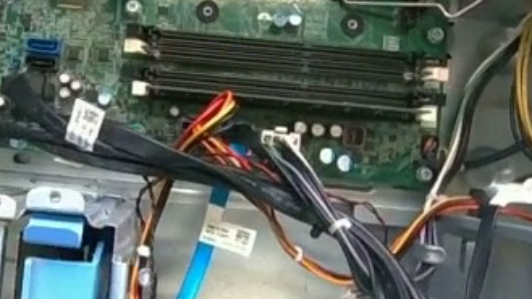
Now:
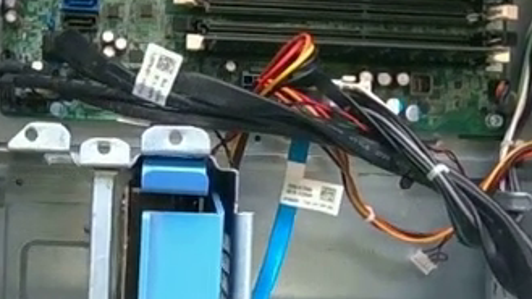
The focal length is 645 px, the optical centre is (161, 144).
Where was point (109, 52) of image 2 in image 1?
[64, 92]
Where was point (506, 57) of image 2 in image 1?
[433, 117]
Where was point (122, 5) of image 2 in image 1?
[81, 49]
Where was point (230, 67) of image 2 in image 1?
[173, 111]
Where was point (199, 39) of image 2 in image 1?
[143, 87]
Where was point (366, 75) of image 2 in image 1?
[300, 125]
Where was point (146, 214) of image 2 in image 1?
[29, 260]
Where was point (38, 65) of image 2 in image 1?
[0, 101]
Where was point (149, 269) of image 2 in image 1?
out of view
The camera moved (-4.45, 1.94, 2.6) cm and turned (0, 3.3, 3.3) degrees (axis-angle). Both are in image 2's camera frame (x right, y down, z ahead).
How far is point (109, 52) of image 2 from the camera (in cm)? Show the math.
In image 1: (64, 92)
Lens distortion: small
Without the rotation = (64, 92) rotated by (0, -3.3, -3.3) degrees = (23, 98)
Disparity in x = 23 − 109 = -86 px
Pixels from centre = 23 − 161 = -138 px
Depth = (focal length × move right − pixels from centre × move ahead) ÷ disparity = (645 × (-4.45) − (-138) × 2.6) ÷ (-86) = (-2870.25 − (-358.8)) ÷ (-86) = -2511.45 ÷ (-86) = 29.2 cm
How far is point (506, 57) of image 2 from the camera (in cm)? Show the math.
In image 1: (433, 117)
Lens distortion: small
Without the rotation = (433, 117) rotated by (0, -3.3, -3.3) degrees = (388, 103)
Disparity in x = 388 − 506 = -118 px
Pixels from centre = 388 − 161 = 227 px
Depth = (focal length × move right − pixels from centre × move ahead) ÷ disparity = (645 × (-4.45) − 227 × 2.6) ÷ (-118) = (-2870.25 − 590.2) ÷ (-118) = -3460.45 ÷ (-118) = 29.3 cm
